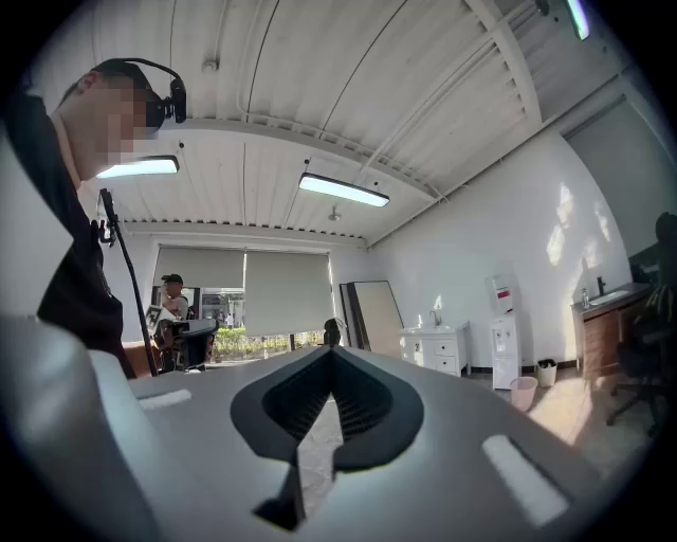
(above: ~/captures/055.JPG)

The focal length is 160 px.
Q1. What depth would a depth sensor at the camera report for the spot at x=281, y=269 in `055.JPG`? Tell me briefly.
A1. It's 3.16 meters away.

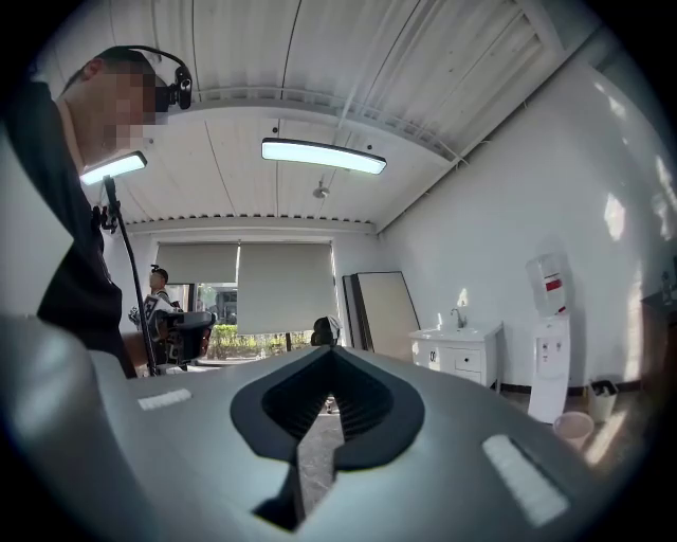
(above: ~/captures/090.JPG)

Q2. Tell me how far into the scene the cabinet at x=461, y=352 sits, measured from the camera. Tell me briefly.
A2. Roughly 1.27 meters from the viewpoint.

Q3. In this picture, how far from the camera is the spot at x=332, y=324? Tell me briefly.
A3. About 1.92 meters.

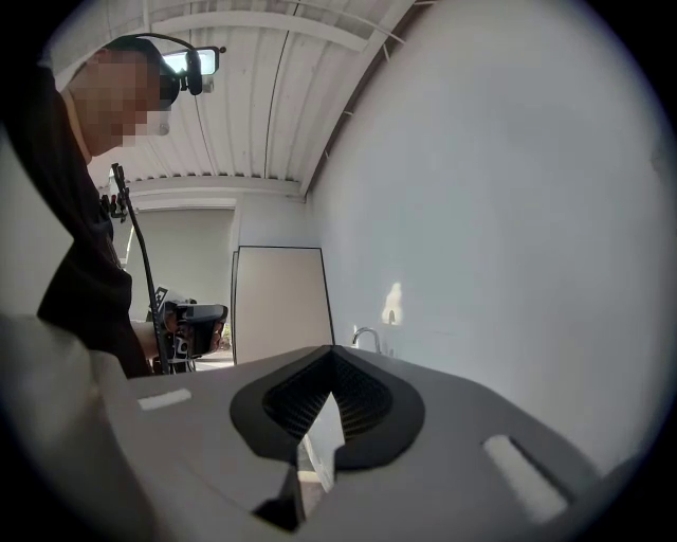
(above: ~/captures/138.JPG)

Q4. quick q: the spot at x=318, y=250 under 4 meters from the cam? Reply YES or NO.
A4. YES

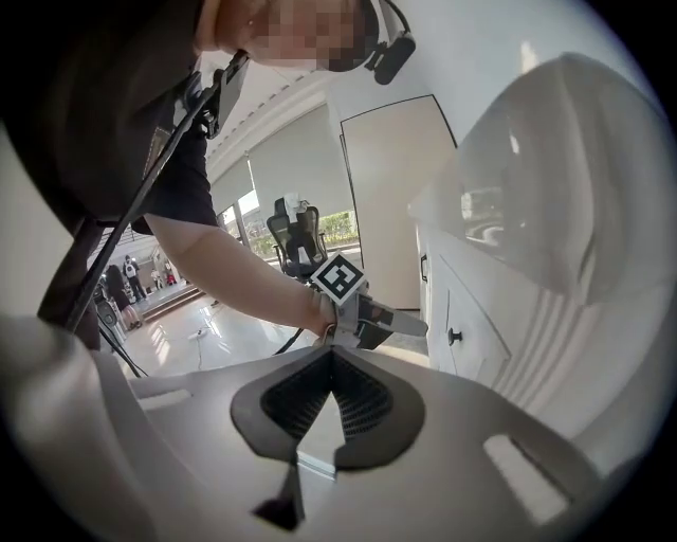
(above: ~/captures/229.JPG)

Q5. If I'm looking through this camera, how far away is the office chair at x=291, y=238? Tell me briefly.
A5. Maybe 1.64 meters.

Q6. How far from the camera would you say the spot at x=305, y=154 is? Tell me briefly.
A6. The depth is 2.09 meters.

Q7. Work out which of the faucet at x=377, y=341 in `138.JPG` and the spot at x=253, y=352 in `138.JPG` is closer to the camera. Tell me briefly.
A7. That would be the faucet at x=377, y=341 in `138.JPG`.

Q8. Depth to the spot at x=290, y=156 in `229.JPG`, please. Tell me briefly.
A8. Maybe 2.19 meters.

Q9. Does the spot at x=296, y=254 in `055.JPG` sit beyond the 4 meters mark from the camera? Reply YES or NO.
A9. NO

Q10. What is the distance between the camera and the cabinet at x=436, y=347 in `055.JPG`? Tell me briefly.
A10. 1.93 meters or so.

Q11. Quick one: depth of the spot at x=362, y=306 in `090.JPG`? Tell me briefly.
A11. It's 2.43 meters away.

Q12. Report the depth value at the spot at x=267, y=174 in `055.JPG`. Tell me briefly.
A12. About 1.80 meters.

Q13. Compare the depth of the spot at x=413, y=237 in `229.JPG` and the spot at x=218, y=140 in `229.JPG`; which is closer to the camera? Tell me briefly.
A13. The spot at x=413, y=237 in `229.JPG` is nearer the lens.

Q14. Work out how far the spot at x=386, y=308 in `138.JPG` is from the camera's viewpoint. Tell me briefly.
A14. Its depth is about 0.86 meters.

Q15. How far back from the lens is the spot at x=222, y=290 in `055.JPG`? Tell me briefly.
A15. I'd say 2.58 meters.

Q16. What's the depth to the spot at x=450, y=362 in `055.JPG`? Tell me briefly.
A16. I'd say 1.71 meters.

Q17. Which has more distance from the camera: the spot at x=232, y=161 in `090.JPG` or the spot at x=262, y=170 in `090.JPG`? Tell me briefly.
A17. The more distant is the spot at x=262, y=170 in `090.JPG`.

